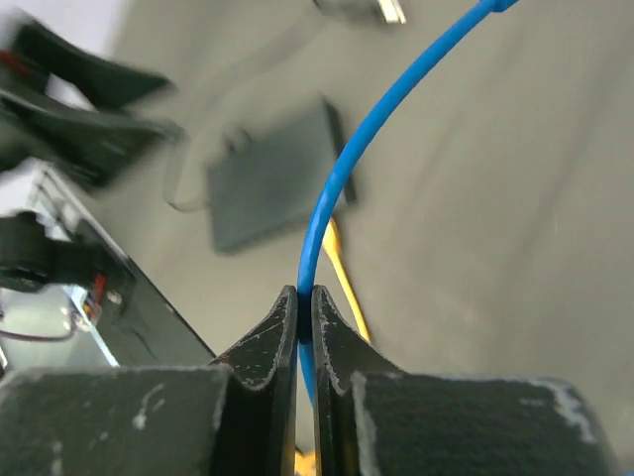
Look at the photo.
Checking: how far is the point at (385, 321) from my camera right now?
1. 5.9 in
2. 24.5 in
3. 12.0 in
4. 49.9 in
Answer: 3
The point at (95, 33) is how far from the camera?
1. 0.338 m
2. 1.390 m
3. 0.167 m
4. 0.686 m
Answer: 4
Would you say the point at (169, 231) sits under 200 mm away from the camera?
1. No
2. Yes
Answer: 1
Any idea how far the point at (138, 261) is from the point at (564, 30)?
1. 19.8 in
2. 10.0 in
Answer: 1
